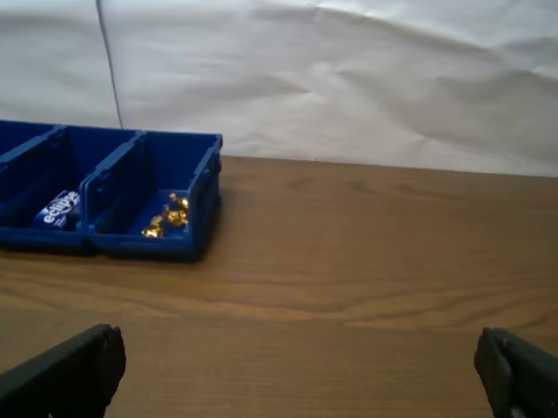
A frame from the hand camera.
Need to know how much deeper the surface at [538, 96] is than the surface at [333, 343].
237 millimetres
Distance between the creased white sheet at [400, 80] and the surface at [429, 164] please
146 millimetres
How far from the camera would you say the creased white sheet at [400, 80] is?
540 millimetres
